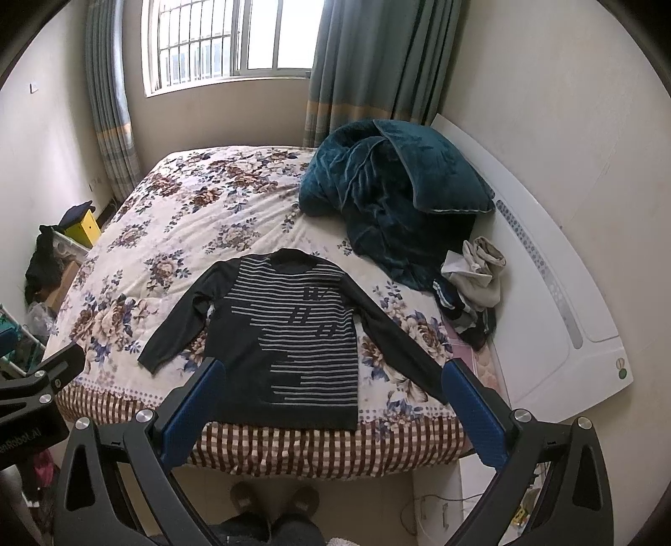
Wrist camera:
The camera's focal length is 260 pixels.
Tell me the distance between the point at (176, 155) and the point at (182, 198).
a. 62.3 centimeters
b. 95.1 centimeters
a

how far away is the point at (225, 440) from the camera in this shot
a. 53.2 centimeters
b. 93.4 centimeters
a

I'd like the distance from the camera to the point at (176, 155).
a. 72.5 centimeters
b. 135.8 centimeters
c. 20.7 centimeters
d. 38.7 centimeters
b

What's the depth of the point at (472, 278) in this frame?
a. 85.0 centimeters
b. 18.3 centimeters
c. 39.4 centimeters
a

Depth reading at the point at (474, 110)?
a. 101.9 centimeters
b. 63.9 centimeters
a

